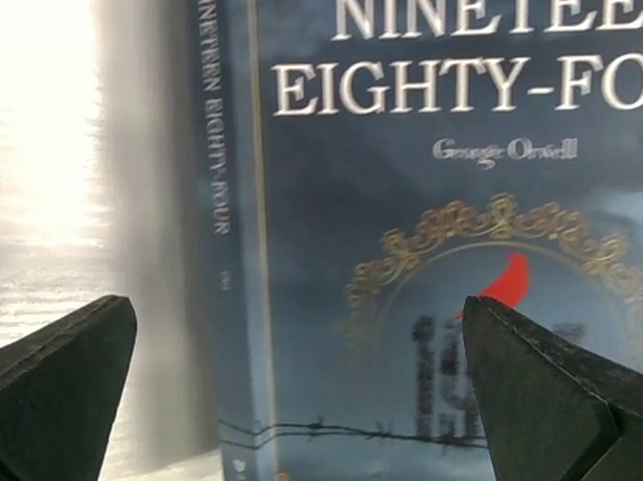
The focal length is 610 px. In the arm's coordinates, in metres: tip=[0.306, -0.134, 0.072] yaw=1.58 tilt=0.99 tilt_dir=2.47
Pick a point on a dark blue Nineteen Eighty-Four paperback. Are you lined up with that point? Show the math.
Dark blue Nineteen Eighty-Four paperback: pixel (488, 170)
Going straight down, the gripper lands at: (223, 284)
Error right in the picture ≈ 0.043 m
Error up in the picture ≈ 0.032 m
Picture right, in the arm's axes = (cos(yaw), sin(yaw)) = (cos(1.58), sin(1.58)) = (-0.009, 1.000)
Picture up, in the arm's axes = (-sin(yaw), cos(yaw)) = (-1.000, -0.009)
Move = error right × picture right + error up × picture up = 0.043 × (-0.009, 1.000) + 0.032 × (-1.000, -0.009) = (-0.032, 0.043) m
Goal = tip + move = (0.306, -0.134) + (-0.032, 0.043) = (0.274, -0.091) m
Length of the move = √((-0.032)² + 0.043²) = 0.054 m
Lined up (within 0.02 m)? 0.054 ≥ 0.02, so no
